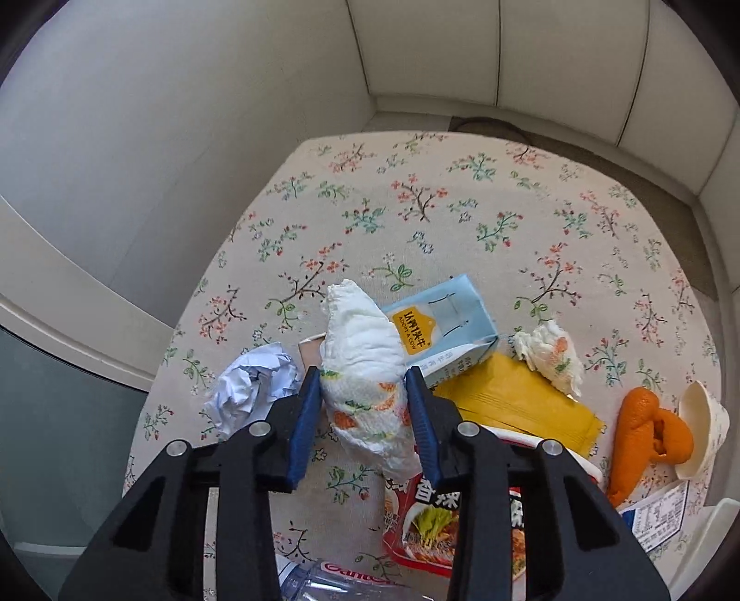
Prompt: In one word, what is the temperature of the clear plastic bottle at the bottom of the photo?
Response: Unknown

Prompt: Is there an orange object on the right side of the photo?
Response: Yes, there is.

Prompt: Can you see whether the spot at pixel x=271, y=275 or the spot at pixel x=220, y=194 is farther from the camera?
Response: The spot at pixel x=220, y=194.

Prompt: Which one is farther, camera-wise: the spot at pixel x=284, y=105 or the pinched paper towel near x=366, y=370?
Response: The spot at pixel x=284, y=105.

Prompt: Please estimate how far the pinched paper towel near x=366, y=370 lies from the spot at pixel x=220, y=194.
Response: 433 mm.

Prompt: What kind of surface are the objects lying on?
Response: A pale, floral-patterned surface

